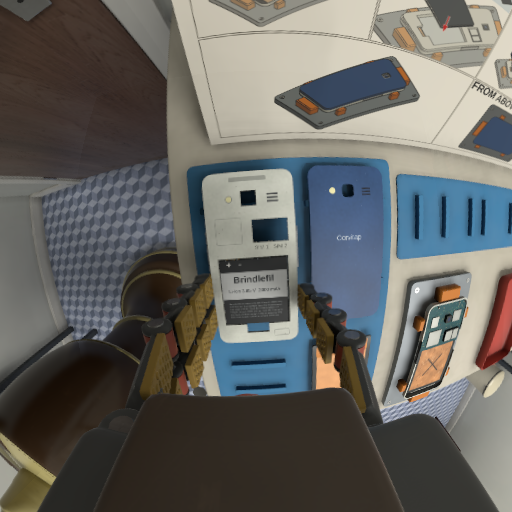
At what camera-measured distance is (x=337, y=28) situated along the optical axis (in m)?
0.083

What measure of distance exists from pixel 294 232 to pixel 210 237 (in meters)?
0.061

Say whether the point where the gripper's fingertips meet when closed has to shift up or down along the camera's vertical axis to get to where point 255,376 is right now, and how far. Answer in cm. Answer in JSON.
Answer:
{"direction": "down", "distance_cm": 9.4}

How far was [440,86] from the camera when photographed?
0.345ft

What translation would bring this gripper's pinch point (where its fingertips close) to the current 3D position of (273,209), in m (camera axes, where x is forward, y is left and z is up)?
(-0.001, -0.012, 0.070)

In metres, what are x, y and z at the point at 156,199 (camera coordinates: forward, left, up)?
(1.020, 0.468, 0.266)

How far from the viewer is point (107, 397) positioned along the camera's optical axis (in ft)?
0.978

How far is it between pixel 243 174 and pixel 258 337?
12.8 cm

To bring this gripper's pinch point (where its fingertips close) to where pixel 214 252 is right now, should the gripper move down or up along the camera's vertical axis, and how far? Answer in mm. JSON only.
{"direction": "up", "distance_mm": 40}

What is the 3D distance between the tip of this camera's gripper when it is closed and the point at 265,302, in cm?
1.7

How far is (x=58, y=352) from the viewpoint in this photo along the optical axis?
34.8 cm

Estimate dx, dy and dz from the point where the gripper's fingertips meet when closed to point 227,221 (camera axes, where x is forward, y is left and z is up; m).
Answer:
(0.002, 0.021, 0.062)

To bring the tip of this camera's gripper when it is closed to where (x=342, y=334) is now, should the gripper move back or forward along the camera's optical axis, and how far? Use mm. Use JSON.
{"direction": "back", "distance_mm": 61}

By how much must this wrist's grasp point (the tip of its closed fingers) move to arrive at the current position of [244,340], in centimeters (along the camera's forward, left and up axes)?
(2.3, 1.0, -3.3)

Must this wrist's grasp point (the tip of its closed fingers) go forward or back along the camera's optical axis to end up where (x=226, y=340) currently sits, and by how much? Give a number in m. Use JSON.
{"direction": "forward", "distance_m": 0.023}

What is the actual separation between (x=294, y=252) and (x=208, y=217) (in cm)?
6.7

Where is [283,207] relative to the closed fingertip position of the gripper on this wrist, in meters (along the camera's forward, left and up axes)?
(-0.001, -0.019, 0.072)

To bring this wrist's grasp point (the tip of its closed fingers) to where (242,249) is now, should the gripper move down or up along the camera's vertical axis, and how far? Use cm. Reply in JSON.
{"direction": "up", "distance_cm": 4.2}

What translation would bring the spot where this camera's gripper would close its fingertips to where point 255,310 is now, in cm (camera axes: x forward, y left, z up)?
(1.7, 0.1, -0.6)

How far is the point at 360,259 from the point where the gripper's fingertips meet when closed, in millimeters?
101
